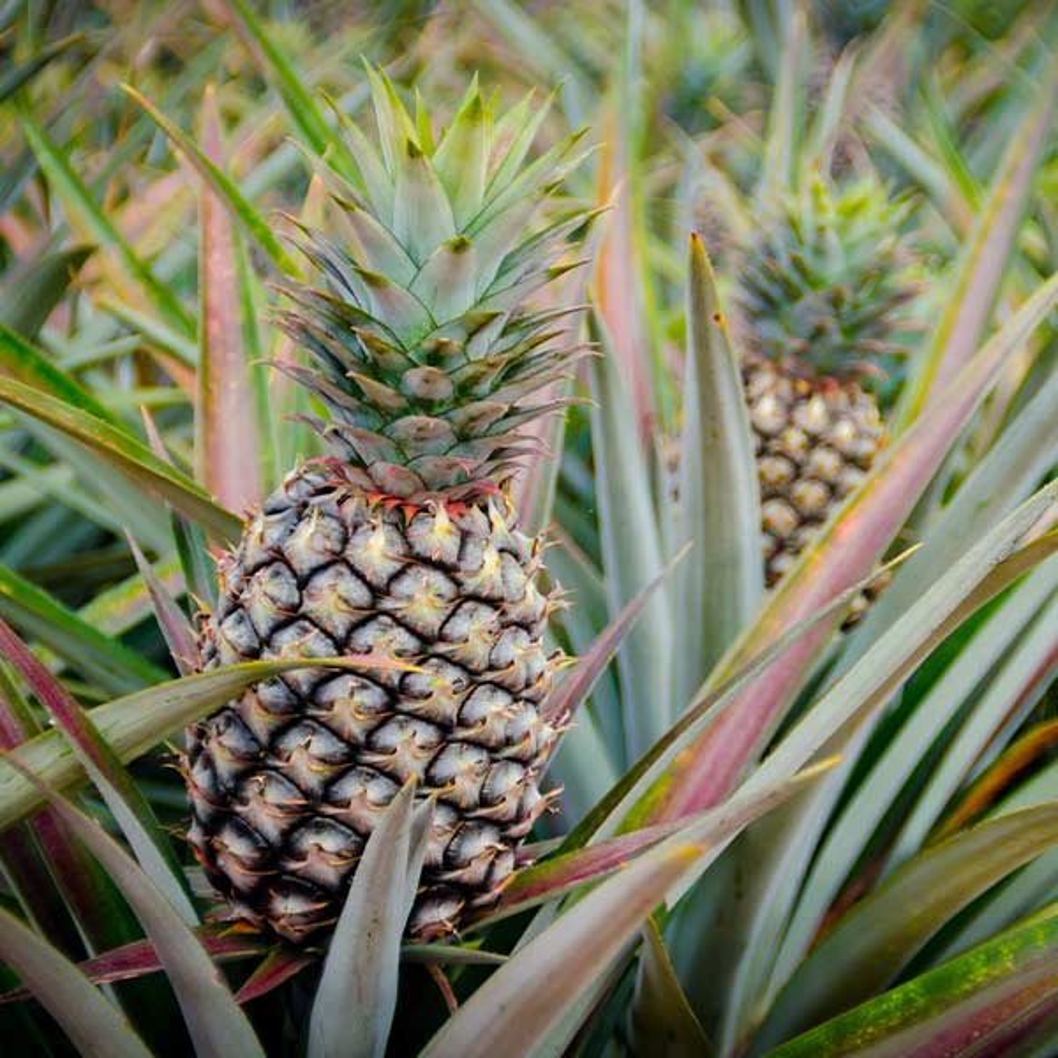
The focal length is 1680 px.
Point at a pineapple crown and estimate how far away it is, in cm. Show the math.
Position in the image: (438, 297)
Edge pixels: (413, 501), (473, 81)
Apparent size = sqrt((473 - 413)**2 + (501 - 81)**2) = 424 px
True size ~ 15.5 cm
Distance from the camera = focal length * true size / apparent size = 1680 * 15.5 / 424 = 61.4 cm
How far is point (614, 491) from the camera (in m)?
0.83
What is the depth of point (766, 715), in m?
0.66
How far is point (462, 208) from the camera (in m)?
0.62
